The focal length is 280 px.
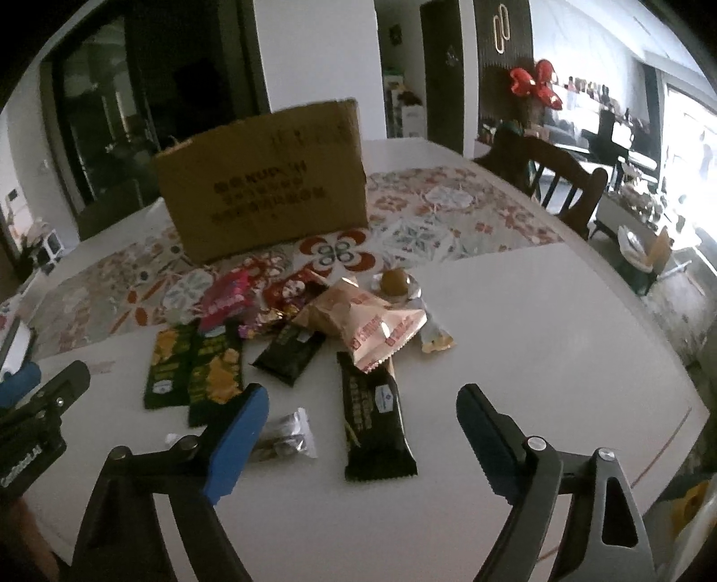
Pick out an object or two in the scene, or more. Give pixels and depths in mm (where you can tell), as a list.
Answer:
- pink packet (226, 299): 227 mm
- small clear packet (282, 436)
- brown cardboard box (265, 179): 254 mm
- tan wrapper (363, 322): 173 mm
- long dark bar (374, 416): 156 mm

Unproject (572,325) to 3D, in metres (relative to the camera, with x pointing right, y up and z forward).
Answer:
(0.187, -0.015, 0.195)

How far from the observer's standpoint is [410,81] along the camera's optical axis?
9.020 ft

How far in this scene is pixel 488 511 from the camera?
11.2cm

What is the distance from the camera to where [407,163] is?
502mm

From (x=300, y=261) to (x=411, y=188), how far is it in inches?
9.06

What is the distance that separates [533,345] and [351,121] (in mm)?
263

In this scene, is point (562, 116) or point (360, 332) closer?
point (360, 332)

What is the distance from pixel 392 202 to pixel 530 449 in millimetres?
363

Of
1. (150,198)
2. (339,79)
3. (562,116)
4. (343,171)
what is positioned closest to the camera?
(343,171)

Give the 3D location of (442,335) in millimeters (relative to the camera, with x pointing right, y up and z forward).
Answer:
(59, -20, 198)

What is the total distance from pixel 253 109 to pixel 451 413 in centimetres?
169.5

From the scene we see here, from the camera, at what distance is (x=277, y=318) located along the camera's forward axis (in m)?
0.210

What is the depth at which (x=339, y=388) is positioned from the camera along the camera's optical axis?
0.181 metres

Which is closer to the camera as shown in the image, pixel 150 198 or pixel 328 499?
pixel 328 499

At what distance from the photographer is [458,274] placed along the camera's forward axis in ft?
0.828

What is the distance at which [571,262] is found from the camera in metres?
0.253

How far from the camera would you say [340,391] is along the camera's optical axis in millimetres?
180
